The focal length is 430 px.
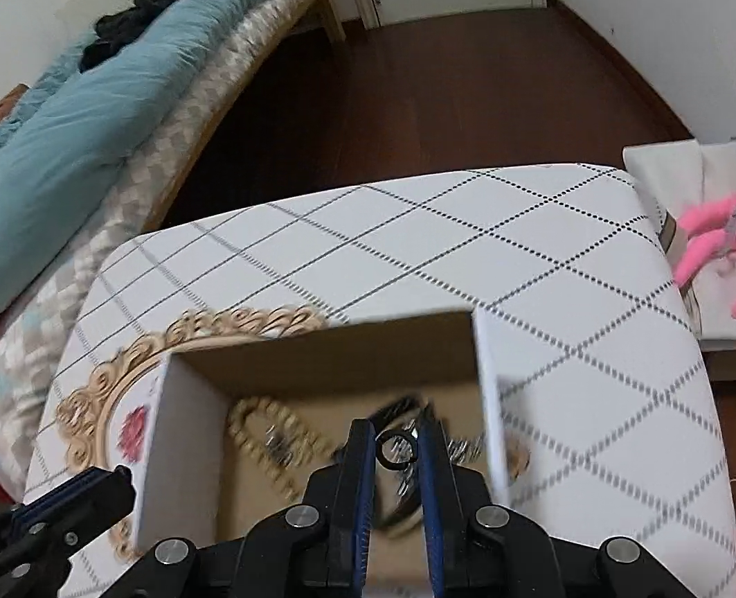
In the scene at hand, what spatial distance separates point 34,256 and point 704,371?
0.685m

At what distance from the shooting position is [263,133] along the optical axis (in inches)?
56.66

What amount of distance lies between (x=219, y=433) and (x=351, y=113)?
1311mm

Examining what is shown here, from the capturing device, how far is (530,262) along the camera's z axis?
0.933 feet

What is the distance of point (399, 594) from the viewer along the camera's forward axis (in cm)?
18.6

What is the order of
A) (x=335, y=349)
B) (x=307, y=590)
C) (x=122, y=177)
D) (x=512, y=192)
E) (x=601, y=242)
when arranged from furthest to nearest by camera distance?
(x=122, y=177) → (x=512, y=192) → (x=601, y=242) → (x=335, y=349) → (x=307, y=590)

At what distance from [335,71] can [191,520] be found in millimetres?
1790

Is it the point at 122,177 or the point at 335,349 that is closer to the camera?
the point at 335,349

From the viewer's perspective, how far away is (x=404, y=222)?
1.112ft

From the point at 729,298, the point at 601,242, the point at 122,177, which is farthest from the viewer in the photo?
the point at 122,177

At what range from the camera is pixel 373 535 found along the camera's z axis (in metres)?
0.208

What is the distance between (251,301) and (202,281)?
69mm

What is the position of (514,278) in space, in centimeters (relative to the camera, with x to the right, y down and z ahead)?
(10.0, -1.4, 28.0)

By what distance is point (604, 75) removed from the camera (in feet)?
3.897

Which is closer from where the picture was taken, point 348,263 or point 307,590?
point 307,590

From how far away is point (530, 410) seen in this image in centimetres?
22.6

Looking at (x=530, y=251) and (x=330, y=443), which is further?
(x=530, y=251)

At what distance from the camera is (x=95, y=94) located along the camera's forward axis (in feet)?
1.658

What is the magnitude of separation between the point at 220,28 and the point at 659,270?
1.006 meters

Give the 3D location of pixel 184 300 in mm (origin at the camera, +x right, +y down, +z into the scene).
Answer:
(-166, 0, 362)

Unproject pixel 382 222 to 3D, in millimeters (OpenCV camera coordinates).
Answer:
(12, -63, 346)

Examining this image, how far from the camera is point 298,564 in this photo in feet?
0.211

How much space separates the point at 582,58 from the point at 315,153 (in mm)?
1071
